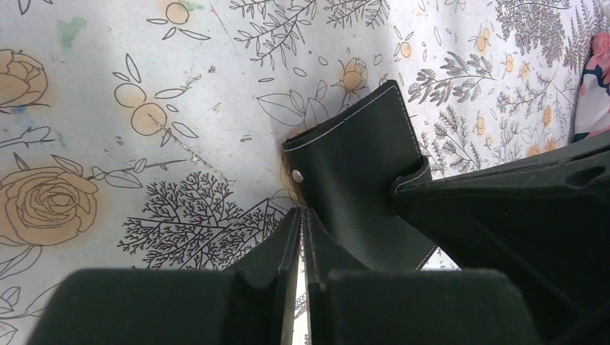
(1) How long is a straight line from the fingertips to the black card holder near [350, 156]? Answer in mm.
Solution: 36
